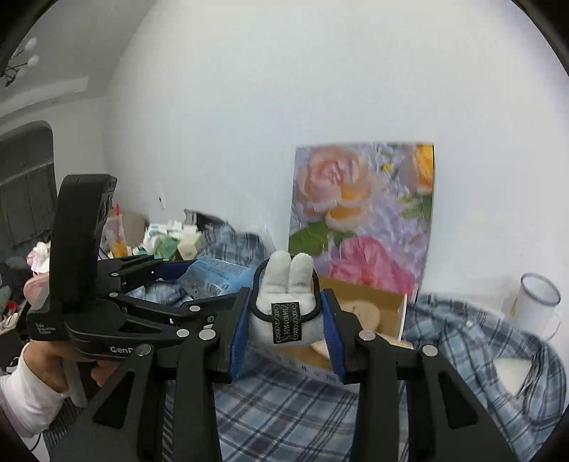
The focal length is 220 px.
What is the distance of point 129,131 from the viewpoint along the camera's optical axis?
1140 mm

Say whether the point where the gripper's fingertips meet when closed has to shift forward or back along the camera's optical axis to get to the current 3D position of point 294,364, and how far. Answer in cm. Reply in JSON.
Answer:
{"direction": "forward", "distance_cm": 11.1}

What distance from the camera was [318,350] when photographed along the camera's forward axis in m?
0.272

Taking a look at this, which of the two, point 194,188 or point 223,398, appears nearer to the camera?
point 223,398

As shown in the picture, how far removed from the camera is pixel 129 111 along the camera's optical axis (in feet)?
3.572

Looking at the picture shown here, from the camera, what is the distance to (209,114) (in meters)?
0.614

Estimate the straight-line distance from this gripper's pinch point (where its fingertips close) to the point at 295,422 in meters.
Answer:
0.179

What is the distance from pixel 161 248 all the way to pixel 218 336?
0.512 meters

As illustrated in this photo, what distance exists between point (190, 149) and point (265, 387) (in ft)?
2.596

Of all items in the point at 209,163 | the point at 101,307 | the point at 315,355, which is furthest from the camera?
the point at 209,163

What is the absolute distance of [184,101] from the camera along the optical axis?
0.676m

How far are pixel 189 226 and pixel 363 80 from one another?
2.008 feet

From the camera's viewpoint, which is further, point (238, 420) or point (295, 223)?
point (295, 223)

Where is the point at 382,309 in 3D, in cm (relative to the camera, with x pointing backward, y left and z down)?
(-34.0, -17.1, 12.6)

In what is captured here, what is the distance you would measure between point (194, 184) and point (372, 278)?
690mm

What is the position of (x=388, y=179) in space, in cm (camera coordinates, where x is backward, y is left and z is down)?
(-34.5, -18.4, -10.2)

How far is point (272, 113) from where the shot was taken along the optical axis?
0.482 m

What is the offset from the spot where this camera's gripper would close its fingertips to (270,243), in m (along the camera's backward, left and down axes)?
(-0.478, 0.040, -0.018)

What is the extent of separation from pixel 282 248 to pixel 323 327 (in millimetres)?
494

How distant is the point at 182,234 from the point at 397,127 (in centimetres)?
60.1

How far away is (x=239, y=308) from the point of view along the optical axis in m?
0.094

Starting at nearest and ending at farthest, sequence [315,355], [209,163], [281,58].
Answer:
[315,355] → [281,58] → [209,163]

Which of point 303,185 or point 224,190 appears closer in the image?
point 303,185

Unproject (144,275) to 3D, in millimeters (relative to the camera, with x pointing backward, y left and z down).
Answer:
(-166, 126, 34)

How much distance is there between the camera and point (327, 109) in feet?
1.312

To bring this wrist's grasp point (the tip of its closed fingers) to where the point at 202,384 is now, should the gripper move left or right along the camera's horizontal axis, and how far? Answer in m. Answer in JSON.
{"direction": "left", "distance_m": 0.024}

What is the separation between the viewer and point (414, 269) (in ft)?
1.071
